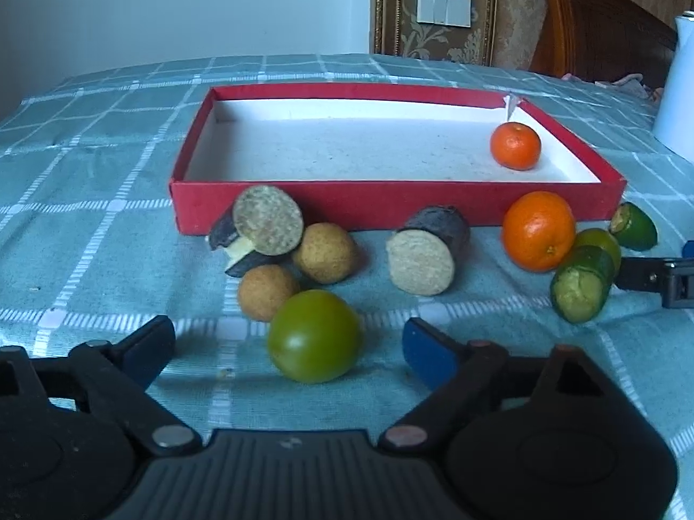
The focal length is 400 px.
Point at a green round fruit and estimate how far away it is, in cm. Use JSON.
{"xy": [315, 331], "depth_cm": 13.0}
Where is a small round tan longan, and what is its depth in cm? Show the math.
Pixel: (264, 288)
Endpoints: (243, 312), (285, 268)
Size in pixels = √((285 - 243)² + (312 - 268)²) = 61 px
Real size ≈ 2.5 cm
Depth = focal length × real size / size in pixels = 400 × 2.5 / 61 = 16.4 cm
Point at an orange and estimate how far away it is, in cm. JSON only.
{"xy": [537, 235], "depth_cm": 17.2}
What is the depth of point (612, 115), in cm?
48.0
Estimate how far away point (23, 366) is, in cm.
7.4
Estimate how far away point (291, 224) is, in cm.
17.7
